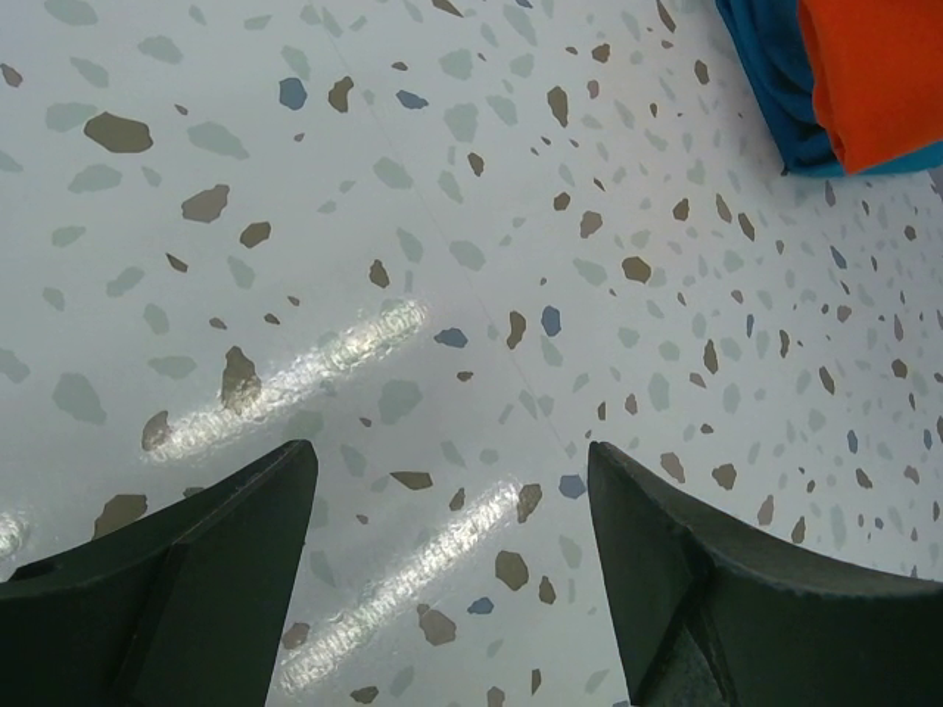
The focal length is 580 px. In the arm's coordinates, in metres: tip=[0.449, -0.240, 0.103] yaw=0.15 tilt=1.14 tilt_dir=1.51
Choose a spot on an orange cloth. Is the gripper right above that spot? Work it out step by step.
Orange cloth: pixel (875, 50)
Where the gripper would land: (357, 471)
Offset right in the picture ≈ 0.289 m
Offset up in the picture ≈ 0.261 m
Picture right, in the arm's axes = (cos(yaw), sin(yaw)) = (cos(0.15), sin(0.15)) = (0.989, 0.149)
Picture up, in the arm's axes = (-sin(yaw), cos(yaw)) = (-0.149, 0.989)
Move = offset right × picture right + offset up × picture up = 0.289 × (0.989, 0.149) + 0.261 × (-0.149, 0.989) = (0.247, 0.301) m
Target = tip + move = (0.449, -0.240) + (0.247, 0.301) = (0.696, 0.061) m
Distance to move = √(0.247² + 0.301²) = 0.389 m
Lined up (within 0.02 m)? 0.389 ≥ 0.02, so no
